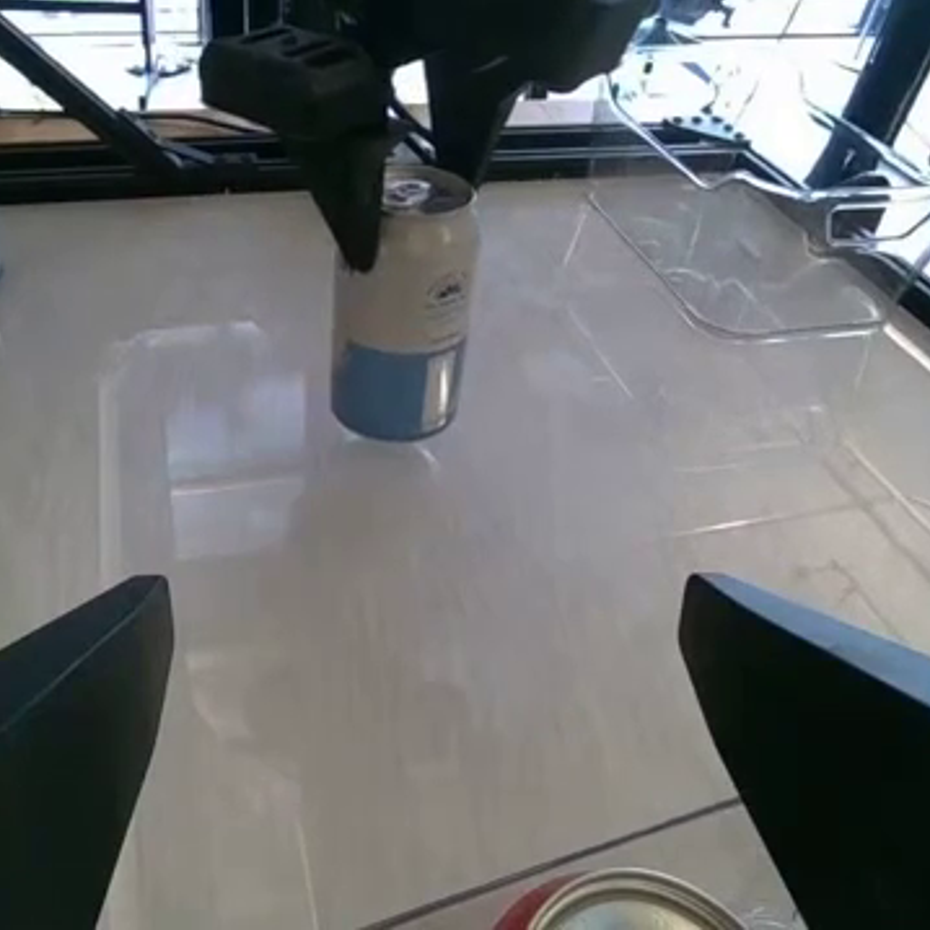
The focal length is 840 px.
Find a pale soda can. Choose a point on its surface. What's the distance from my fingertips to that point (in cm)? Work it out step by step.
Where the fingertips would meet: pixel (439, 607), depth ≈ 10.9 cm
Pale soda can: pixel (402, 325), depth ≈ 37.7 cm
Ahead = object depth - fingertip depth = 37.7 - 10.9 = 26.8 cm
Right of the fingertips ≈ 0.9 cm
Down from the fingertips ≈ -8.1 cm
Total distance = √(ahead² + right² + down²) = √(26.8² + 0.9² + (-8.1)²) = 28.0 cm
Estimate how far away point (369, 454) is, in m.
0.452
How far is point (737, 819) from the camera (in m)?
0.313
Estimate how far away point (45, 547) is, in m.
0.392
